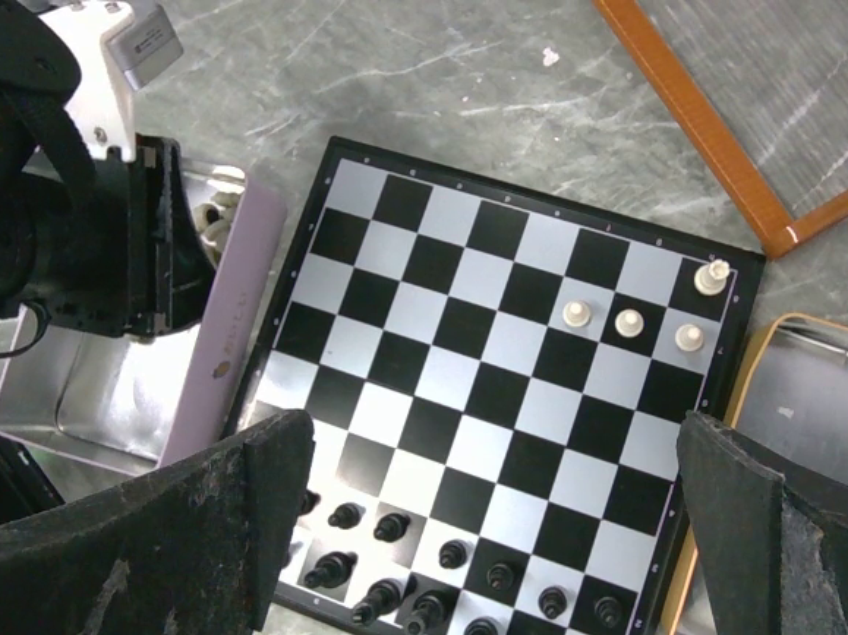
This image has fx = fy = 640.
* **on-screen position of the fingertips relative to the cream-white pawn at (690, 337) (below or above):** below
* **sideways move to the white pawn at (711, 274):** right: 0.110 meters
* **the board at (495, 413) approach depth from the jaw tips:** 0.130 meters
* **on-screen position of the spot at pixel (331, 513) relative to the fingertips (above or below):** below
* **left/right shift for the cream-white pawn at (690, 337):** right: 0.102 meters
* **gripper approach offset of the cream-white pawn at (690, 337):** 0.153 meters
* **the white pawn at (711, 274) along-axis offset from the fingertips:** 0.172 meters
